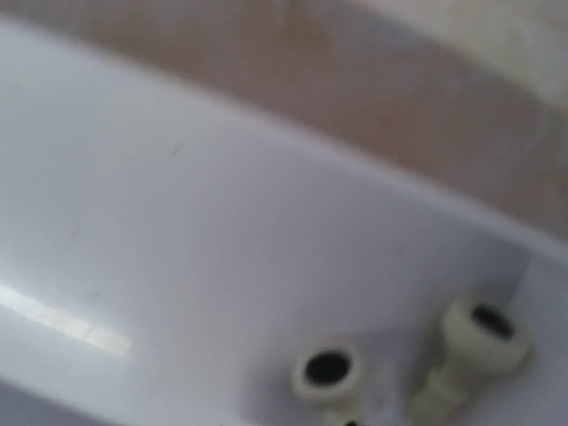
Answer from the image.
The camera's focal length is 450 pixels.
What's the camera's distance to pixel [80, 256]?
9.2 cm
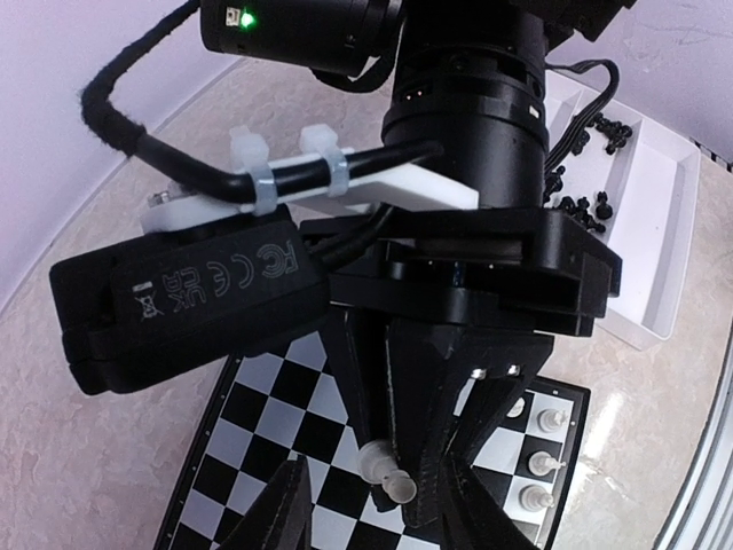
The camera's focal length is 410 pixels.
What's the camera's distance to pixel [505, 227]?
8.3 cm
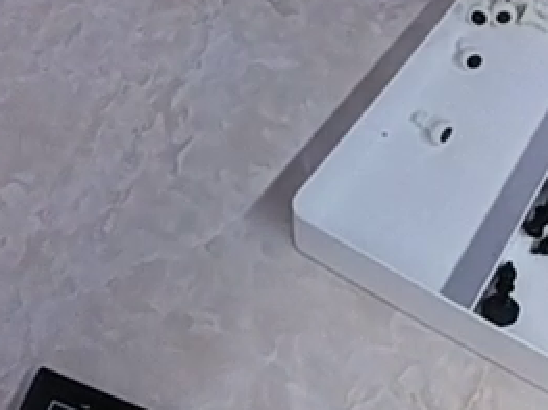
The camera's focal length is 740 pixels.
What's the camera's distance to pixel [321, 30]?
48.2 cm
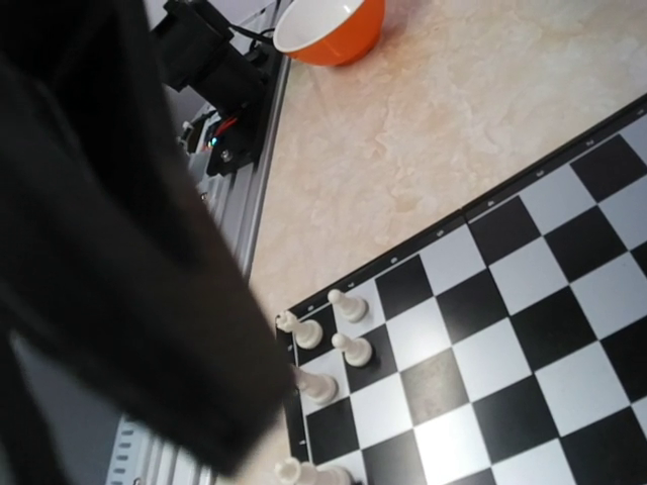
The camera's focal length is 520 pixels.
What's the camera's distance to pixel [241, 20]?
71.3 cm
